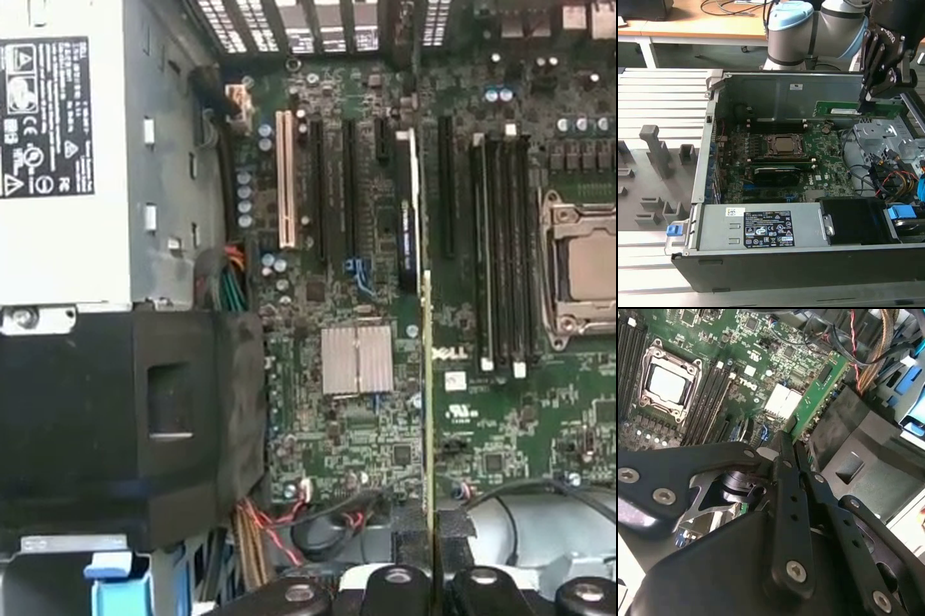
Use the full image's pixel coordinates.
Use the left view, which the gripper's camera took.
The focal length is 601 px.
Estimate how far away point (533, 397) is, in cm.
38.5
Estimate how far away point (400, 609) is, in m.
0.104
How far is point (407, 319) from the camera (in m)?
0.385
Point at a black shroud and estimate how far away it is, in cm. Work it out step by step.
Location: (122, 405)
Endpoints: (117, 313), (117, 533)
Size in the image = 533 − 313 = 220 px
True size ≈ 9.1 cm
Depth = focal length × true size / size in the image = 601 × 9.1 / 220 = 24.9 cm
